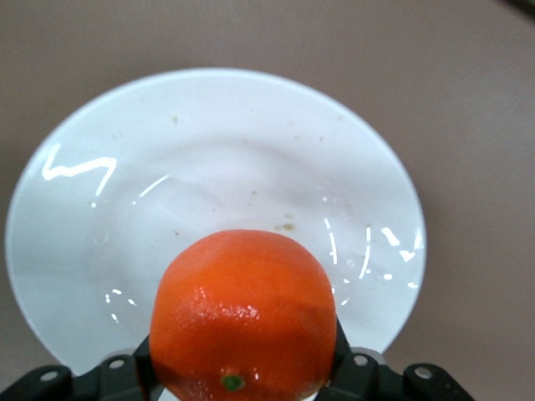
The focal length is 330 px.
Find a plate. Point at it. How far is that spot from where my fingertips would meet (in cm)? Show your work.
Where the fingertips would meet: at (249, 326), depth ~ 16.4 cm
Plate: at (179, 156), depth ~ 17.4 cm
Ahead = object depth - fingertip depth = 17.4 - 16.4 = 1.0 cm
Right of the fingertips ~ -3.8 cm
Down from the fingertips ~ -8.8 cm
Total distance = sqrt(ahead**2 + right**2 + down**2) = sqrt(1.0**2 + (-3.8)**2 + (-8.8)**2) = 9.6 cm
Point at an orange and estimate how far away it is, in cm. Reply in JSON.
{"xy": [244, 322], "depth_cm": 11.5}
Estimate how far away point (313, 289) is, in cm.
12.8
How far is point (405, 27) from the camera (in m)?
0.168
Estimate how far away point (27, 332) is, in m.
0.226
